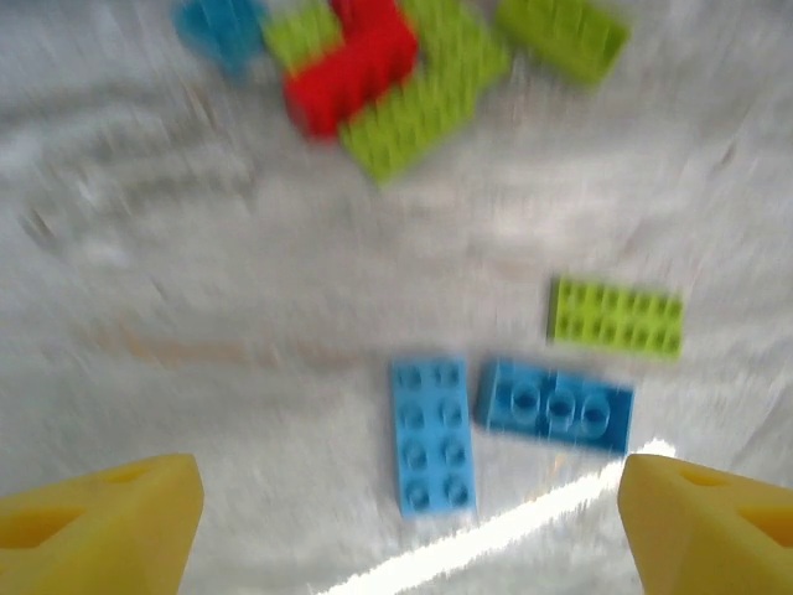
Versus the blue brick located at (431,434), is the green brick located at (616,317) further right or further left in the image?
right
On the screen, which way vertically is the green brick located at (616,317) from the blue brick located at (431,434)? Up or down?
up
if the fingers only open to 2 centimeters, is the blue brick located at (431,434) narrow enough for them? Write 1 for yes and 0 for no.
0
width of the green brick located at (616,317) less than 5 centimeters? Write 1 for yes and 0 for no.
1
